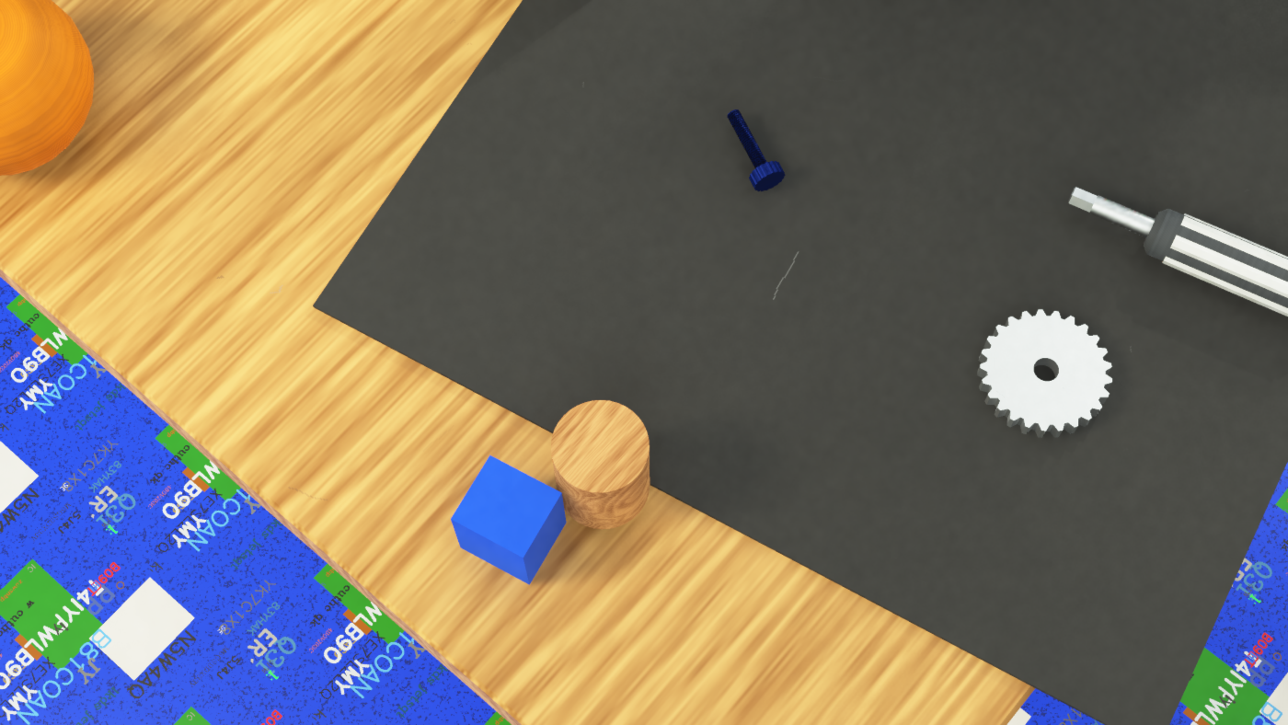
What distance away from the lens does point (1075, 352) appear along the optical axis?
0.744m

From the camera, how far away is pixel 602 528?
2.376 feet

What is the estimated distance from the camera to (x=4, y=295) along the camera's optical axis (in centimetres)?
143.6

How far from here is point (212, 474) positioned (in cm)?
137.8

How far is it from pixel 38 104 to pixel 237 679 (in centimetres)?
66.9

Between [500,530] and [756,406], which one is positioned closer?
[500,530]

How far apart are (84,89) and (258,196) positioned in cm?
8.3

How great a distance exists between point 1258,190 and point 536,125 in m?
0.310

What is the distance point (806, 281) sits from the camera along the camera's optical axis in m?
0.766

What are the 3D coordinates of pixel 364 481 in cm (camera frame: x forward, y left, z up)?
(73.6, 11.2, -4.8)

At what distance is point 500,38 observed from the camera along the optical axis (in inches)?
31.99

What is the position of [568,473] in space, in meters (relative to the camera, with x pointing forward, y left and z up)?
(0.686, 0.028, -0.041)

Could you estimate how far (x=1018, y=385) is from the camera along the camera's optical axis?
2.425ft

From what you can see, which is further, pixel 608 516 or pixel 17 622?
pixel 17 622

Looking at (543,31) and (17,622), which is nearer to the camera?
(543,31)

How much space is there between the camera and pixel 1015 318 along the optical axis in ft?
2.461

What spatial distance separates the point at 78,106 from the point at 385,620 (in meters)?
0.648
